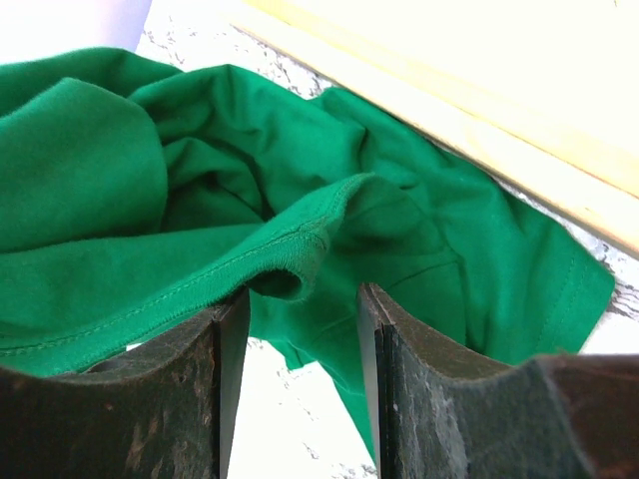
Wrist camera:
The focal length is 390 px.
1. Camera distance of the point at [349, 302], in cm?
20.8 centimeters
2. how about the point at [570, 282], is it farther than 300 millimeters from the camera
no
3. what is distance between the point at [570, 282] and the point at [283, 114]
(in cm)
18.7 centimeters
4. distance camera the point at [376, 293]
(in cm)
12.8 centimeters
